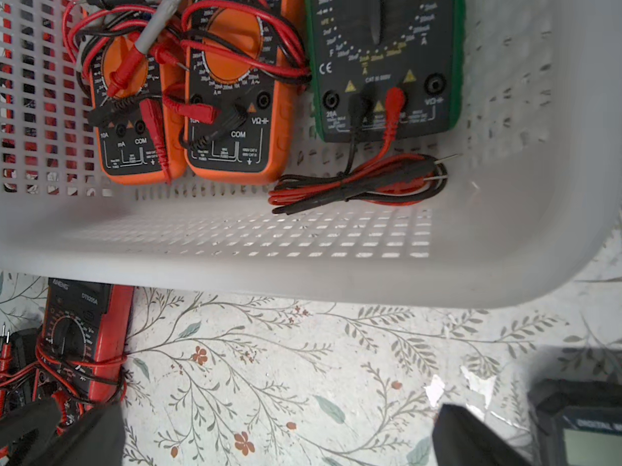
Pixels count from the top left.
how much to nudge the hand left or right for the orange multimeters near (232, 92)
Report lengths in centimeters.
3.4 cm to the left
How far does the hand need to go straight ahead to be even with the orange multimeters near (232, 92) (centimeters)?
approximately 17.6 cm
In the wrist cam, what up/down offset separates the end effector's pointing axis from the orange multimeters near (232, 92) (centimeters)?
6.4 cm up
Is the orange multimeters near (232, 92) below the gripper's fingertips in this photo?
no
